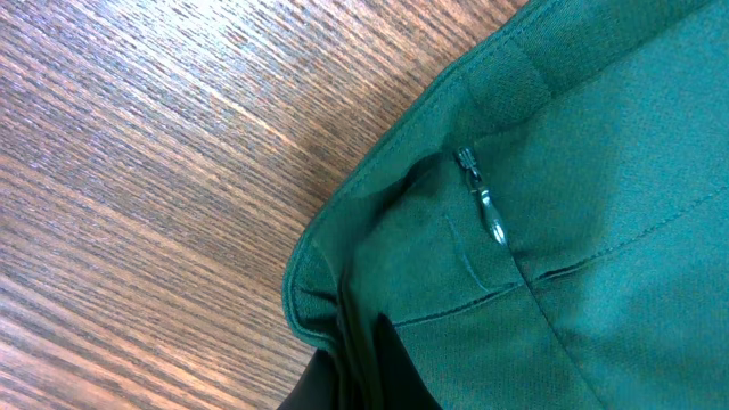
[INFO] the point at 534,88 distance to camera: 8 cm
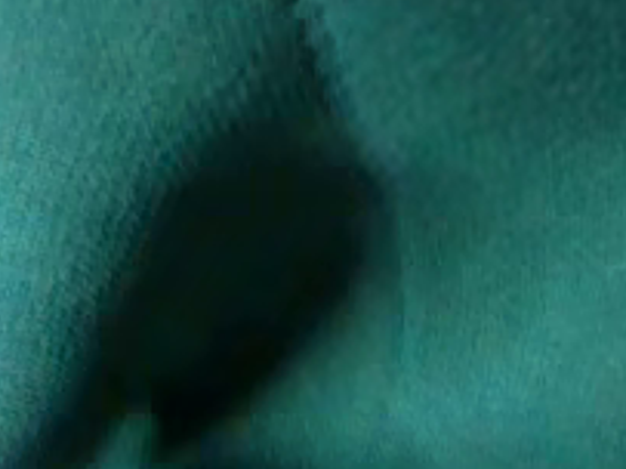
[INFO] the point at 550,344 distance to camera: 7 cm
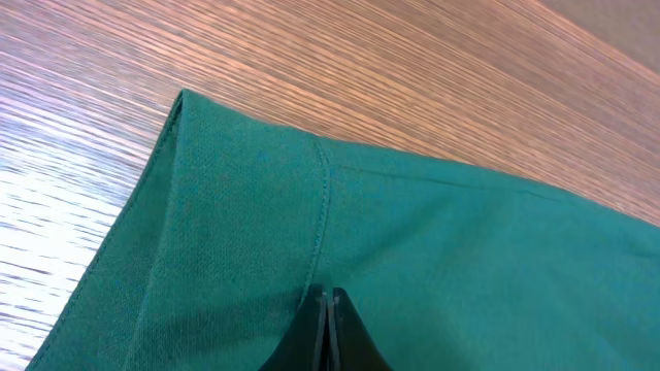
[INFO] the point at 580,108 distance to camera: 20 cm
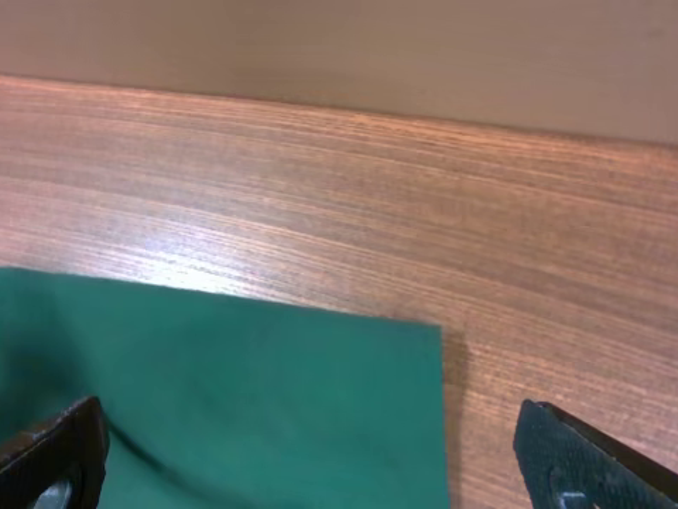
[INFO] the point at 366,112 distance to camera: 32 cm
